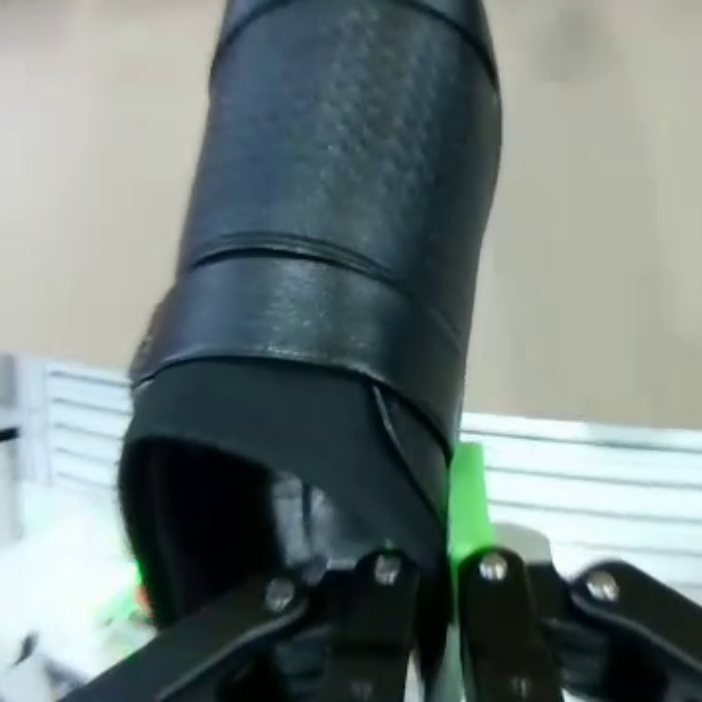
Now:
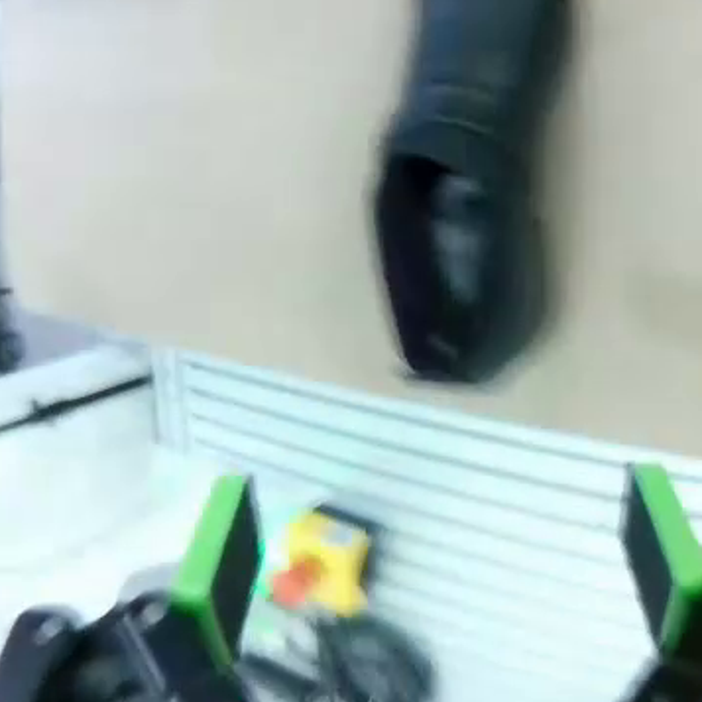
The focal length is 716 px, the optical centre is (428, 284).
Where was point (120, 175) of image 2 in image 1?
[5, 209]
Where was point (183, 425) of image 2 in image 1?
[48, 461]
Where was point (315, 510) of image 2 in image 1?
hidden
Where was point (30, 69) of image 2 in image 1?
out of view
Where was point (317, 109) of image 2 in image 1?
[173, 145]
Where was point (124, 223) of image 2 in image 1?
[5, 251]
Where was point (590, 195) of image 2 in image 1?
hidden
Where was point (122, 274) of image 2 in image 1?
[1, 297]
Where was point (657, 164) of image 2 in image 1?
hidden
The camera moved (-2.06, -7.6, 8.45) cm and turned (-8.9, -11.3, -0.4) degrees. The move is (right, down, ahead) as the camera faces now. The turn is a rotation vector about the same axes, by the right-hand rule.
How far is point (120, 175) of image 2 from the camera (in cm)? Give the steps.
In image 1: (5, 209)
Lens distortion: too large to triangulate
Depth ~ 53.1 cm
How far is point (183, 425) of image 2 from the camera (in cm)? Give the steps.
In image 1: (48, 461)
Lens distortion: too large to triangulate
Depth ~ 77.1 cm
